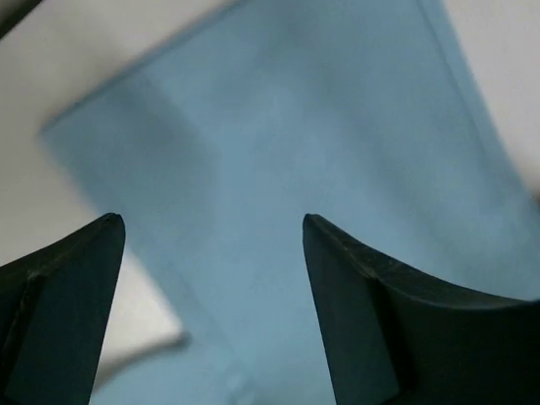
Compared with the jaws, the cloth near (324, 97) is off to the right.
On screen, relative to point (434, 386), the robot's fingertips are higher.
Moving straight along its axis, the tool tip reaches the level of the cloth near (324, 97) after 8.6 cm.
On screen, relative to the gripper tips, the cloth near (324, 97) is higher.
